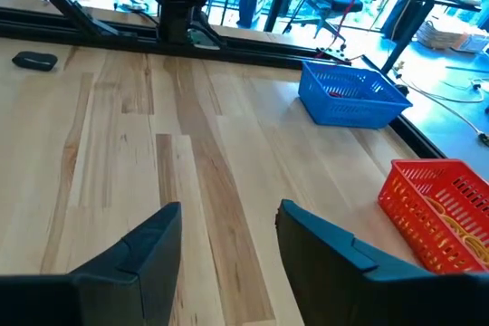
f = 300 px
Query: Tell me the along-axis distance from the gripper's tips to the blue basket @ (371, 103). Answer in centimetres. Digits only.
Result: 34.4
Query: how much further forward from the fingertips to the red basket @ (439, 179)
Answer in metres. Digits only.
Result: 0.245
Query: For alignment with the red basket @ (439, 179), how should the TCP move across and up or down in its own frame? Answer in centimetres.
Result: right 28.7 and down 9.4
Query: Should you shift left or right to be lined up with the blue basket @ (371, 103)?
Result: right
